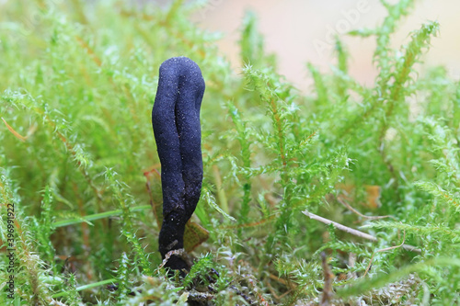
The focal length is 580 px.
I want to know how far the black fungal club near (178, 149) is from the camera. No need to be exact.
About 12 cm.
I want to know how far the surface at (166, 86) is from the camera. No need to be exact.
About 12 cm.
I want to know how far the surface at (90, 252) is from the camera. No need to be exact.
About 16 cm.
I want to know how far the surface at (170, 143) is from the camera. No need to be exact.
About 12 cm.
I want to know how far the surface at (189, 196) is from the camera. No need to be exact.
About 13 cm.
